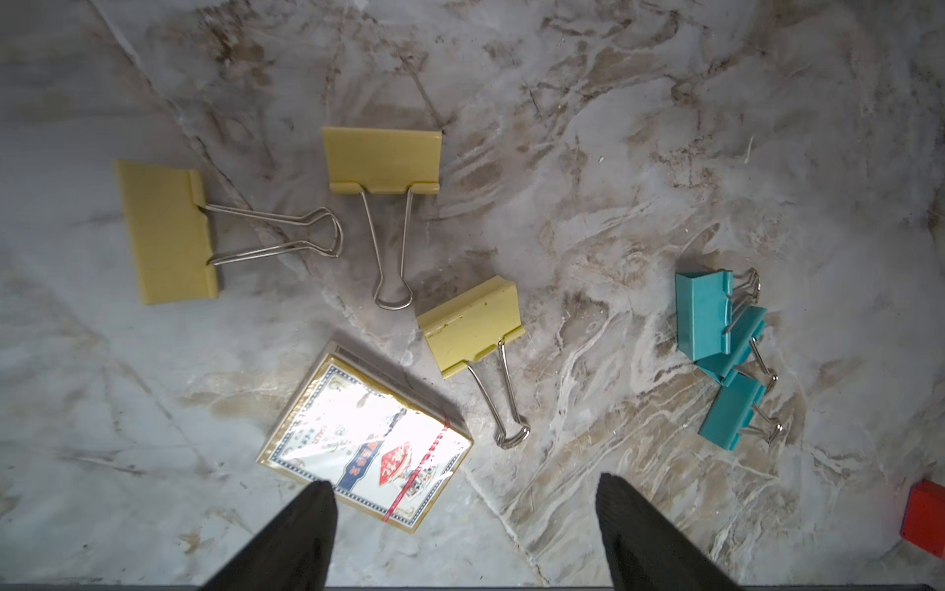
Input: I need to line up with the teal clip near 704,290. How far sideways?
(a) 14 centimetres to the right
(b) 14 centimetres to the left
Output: (a)
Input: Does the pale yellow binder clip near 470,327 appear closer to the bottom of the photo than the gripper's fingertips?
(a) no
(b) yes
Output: (a)
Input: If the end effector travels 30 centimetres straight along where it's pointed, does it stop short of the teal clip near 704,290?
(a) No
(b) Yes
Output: (a)
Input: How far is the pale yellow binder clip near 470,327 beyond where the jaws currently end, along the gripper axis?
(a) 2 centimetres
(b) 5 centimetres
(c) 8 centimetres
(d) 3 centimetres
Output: (c)
